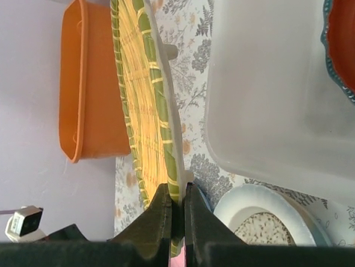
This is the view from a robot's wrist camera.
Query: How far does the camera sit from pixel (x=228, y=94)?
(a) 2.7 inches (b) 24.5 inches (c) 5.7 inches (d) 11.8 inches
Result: d
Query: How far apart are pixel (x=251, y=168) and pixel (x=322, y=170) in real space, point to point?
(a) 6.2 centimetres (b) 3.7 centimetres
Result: a
